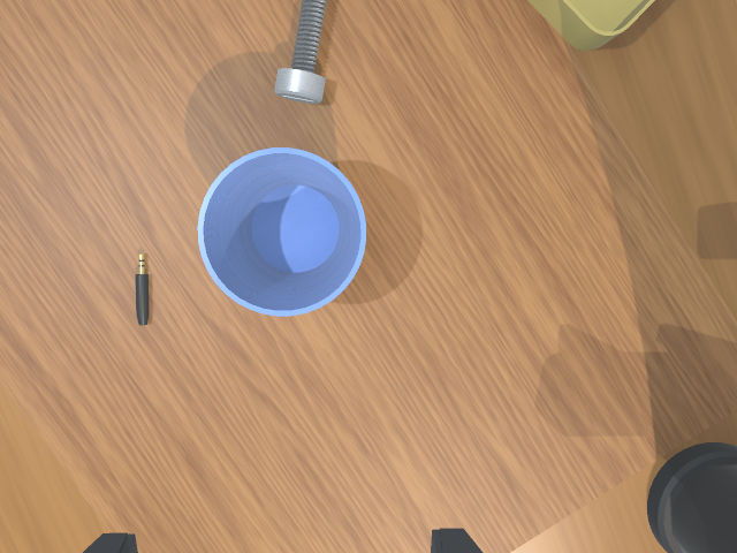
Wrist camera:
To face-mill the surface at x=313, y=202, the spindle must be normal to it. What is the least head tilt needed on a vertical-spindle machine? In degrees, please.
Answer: 0°
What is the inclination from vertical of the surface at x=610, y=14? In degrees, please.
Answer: 90°
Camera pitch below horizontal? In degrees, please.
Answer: 85°
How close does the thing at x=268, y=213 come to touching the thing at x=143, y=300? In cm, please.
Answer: 6.8 cm
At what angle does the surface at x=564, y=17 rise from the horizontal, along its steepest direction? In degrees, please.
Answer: 90°
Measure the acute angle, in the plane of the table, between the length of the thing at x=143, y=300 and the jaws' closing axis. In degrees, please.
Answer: 90°
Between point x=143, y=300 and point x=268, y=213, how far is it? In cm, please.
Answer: 10.0 cm
